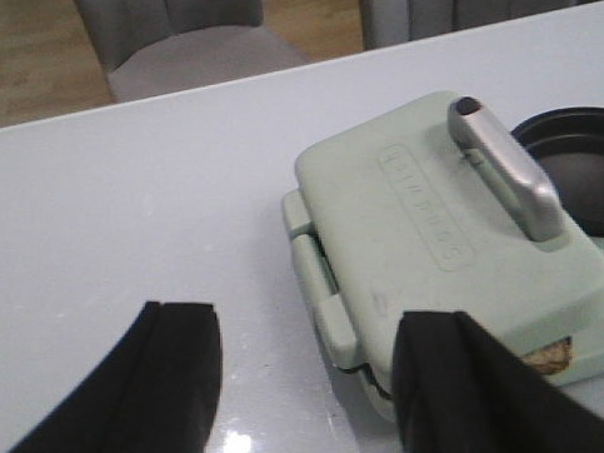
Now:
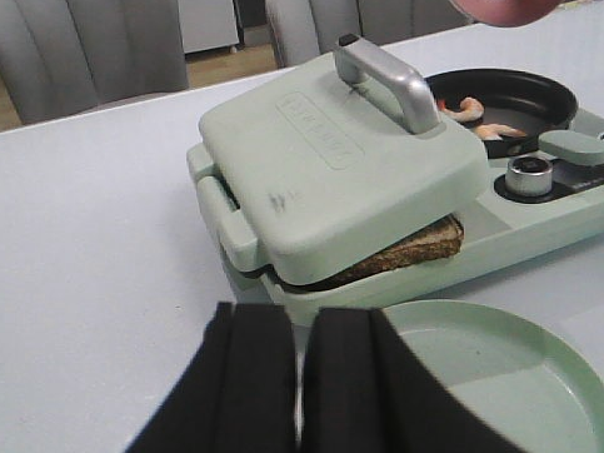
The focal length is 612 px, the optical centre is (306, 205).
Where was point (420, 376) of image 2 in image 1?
on the gripper
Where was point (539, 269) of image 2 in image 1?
out of view
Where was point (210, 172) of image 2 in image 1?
[306, 230]
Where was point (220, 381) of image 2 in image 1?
on the gripper
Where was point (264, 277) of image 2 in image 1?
[360, 373]
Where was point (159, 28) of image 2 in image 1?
out of view
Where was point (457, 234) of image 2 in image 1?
[565, 355]
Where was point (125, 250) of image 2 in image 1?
[215, 282]
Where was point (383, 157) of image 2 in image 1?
[496, 266]
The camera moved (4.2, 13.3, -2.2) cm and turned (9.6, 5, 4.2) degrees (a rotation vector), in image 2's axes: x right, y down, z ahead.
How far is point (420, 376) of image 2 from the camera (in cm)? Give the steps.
Same point in image 1: it moves with the camera, so can't triangulate
Depth by eye ≈ 8.8 cm
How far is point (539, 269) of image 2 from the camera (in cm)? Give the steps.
Same point in image 1: out of view, so can't triangulate
Depth by eye ≈ 48.6 cm
